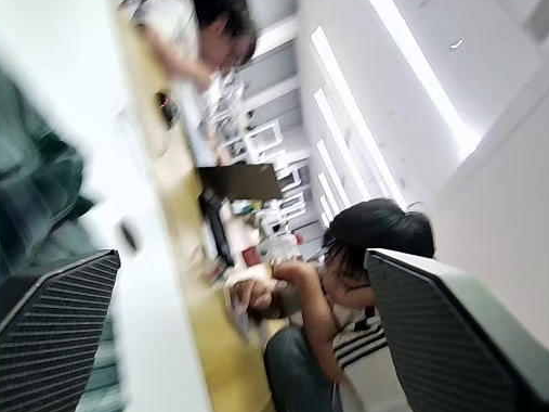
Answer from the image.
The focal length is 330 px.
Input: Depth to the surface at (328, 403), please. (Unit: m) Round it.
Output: 0.73 m
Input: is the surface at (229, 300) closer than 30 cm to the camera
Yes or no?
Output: no
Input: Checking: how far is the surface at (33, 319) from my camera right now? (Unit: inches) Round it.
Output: 2 in
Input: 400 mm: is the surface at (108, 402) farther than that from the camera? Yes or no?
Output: no
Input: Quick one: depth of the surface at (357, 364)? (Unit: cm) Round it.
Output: 72 cm
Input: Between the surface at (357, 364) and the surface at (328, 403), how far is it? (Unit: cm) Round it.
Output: 12 cm
